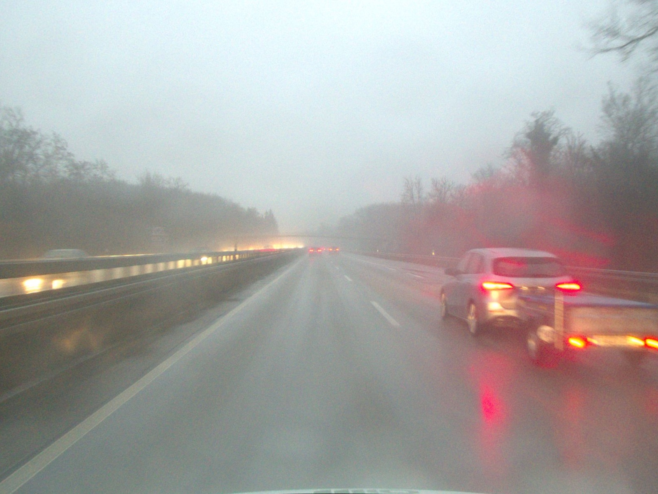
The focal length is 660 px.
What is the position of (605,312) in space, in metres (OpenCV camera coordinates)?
(3.03, 0.68, 7.25)

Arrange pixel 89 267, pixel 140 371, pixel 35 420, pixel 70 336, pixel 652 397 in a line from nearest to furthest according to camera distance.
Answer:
pixel 35 420
pixel 652 397
pixel 140 371
pixel 70 336
pixel 89 267

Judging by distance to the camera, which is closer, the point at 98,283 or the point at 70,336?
the point at 70,336

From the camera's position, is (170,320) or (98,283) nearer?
(98,283)

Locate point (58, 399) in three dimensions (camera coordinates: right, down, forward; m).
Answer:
(-2.73, 1.47, 6.71)

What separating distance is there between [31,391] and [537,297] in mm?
7095

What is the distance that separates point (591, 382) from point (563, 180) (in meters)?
3.79

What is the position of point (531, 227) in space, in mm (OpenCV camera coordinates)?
(3082, -281, 10094)

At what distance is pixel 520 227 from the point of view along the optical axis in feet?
33.1

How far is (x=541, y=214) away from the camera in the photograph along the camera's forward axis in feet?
33.1

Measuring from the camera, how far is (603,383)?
23.2 feet

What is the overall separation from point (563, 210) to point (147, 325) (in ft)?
22.0

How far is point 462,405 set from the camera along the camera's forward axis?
21.4ft

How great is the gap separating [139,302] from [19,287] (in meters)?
4.37

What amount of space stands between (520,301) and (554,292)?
538 millimetres

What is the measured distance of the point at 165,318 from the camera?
12.9 meters

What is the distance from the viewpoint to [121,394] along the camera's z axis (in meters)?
6.79

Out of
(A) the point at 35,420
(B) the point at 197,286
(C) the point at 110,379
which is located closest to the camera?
(A) the point at 35,420

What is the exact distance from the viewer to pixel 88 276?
1178cm

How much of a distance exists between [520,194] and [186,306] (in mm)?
8141

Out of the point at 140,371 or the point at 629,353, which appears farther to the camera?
the point at 140,371

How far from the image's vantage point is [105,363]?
8.79 meters

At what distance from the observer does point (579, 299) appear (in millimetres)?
10063
